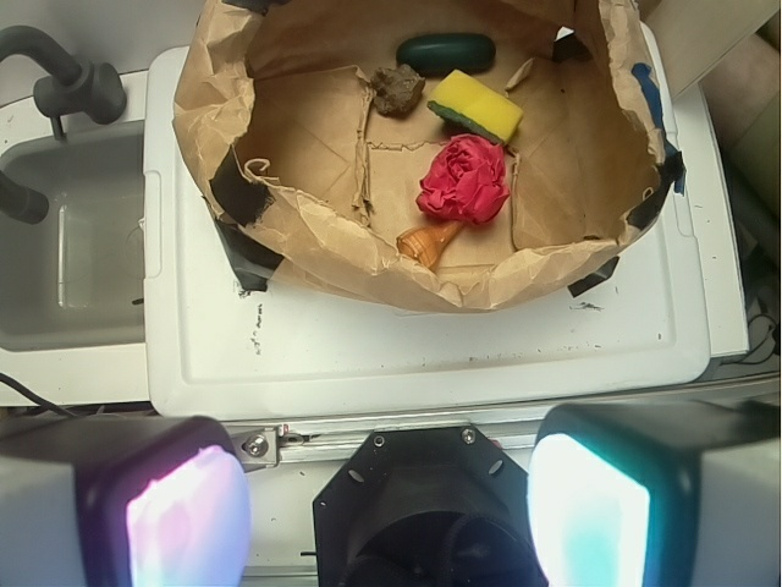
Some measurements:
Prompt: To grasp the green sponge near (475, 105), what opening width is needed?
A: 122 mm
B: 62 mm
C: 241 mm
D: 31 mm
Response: D

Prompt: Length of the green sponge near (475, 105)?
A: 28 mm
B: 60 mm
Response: B

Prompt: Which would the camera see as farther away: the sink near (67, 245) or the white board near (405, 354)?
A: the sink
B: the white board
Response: A

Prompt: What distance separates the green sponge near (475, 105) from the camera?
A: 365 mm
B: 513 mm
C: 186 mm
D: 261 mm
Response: D

